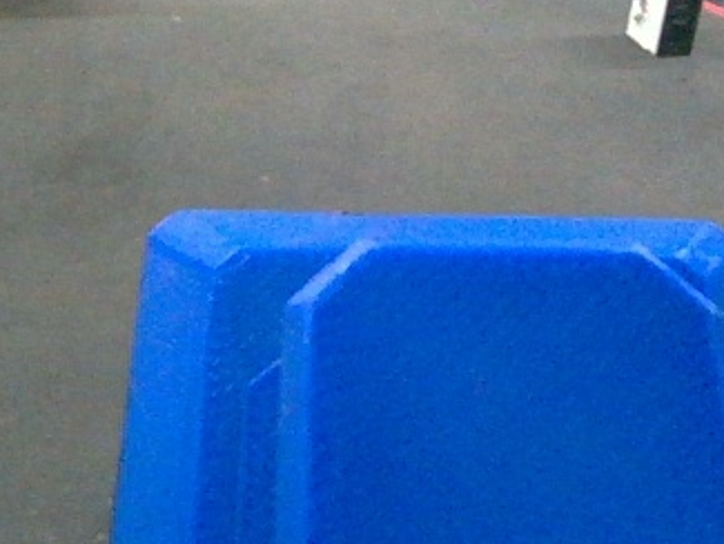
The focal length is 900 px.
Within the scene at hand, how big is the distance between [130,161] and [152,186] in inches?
1.74

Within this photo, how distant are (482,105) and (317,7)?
1.074 ft

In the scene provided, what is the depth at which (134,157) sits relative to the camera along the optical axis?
26.23 inches

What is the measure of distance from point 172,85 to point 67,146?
0.15 metres

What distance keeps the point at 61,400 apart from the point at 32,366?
32 millimetres

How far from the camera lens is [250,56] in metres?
0.88

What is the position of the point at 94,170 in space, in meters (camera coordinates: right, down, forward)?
(-0.193, -0.073, 0.644)

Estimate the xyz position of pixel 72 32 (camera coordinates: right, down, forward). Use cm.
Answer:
(-29.9, -24.8, 91.6)

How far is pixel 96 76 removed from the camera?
2.656 feet

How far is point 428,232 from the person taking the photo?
0.08m

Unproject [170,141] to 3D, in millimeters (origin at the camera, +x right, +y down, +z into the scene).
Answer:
(-149, -101, 694)

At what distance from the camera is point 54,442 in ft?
1.32

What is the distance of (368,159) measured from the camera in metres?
0.68

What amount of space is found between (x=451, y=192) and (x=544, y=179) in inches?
3.06

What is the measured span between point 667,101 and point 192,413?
0.83 meters

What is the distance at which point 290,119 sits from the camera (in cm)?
74.3

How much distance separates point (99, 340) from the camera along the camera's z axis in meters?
0.47

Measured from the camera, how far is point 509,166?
2.263 feet
